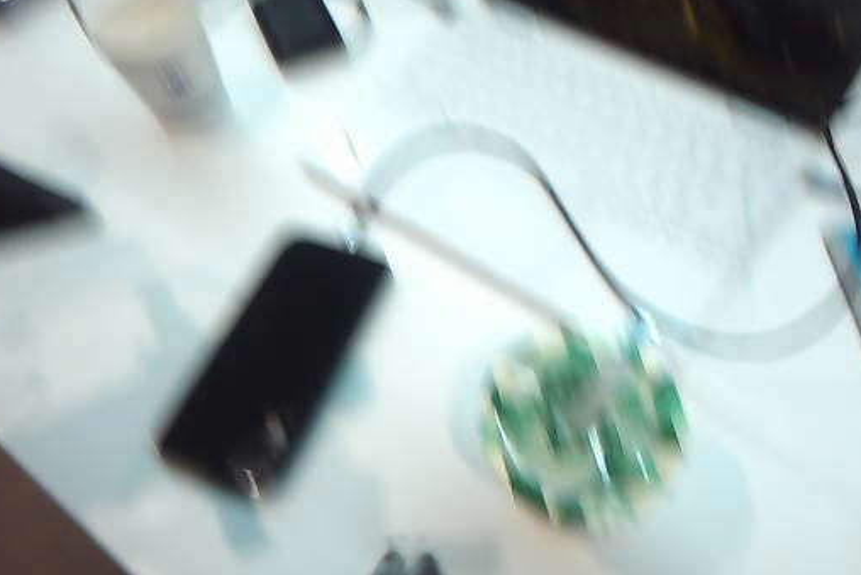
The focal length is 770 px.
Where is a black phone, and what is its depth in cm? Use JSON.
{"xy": [241, 421], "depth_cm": 44.0}
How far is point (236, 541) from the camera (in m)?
0.415
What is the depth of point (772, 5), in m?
0.497
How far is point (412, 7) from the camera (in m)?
0.631
